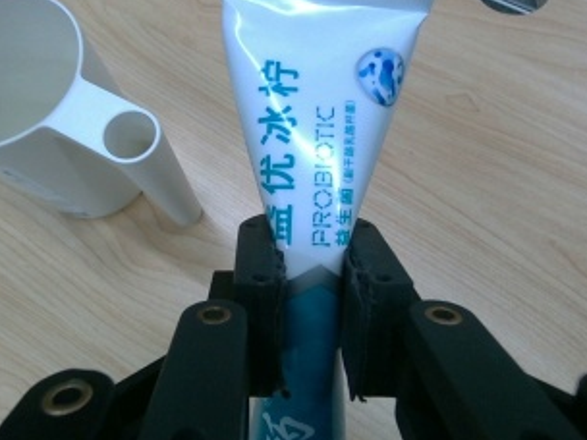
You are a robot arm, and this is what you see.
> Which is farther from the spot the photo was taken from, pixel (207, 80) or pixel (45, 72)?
pixel (207, 80)
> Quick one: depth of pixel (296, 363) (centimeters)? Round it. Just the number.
9
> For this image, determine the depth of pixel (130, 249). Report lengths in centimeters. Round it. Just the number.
24
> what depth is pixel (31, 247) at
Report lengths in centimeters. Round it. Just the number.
24
